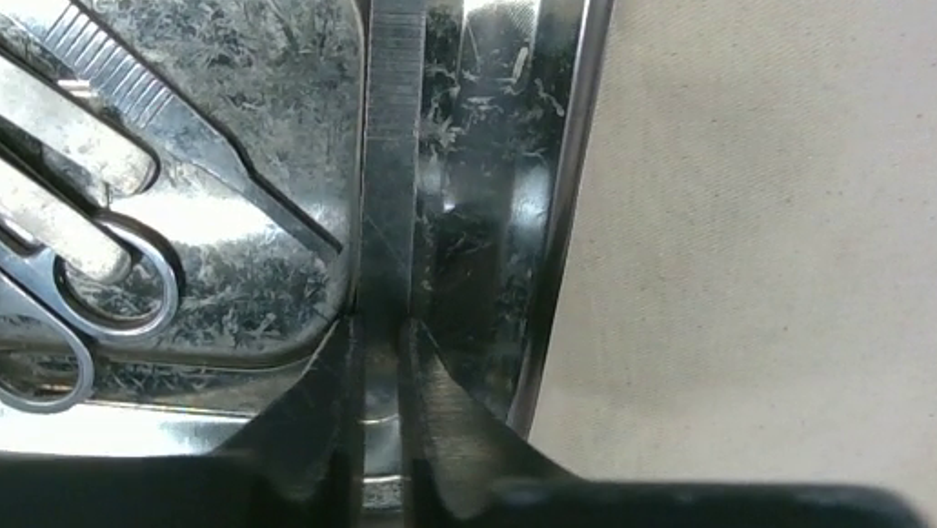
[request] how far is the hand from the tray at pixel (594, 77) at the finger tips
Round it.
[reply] 7 cm
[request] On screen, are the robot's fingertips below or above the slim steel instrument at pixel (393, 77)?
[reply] below
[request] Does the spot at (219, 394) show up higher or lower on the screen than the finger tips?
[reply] lower
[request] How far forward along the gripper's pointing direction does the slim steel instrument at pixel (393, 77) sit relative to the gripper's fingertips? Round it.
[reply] 2 cm
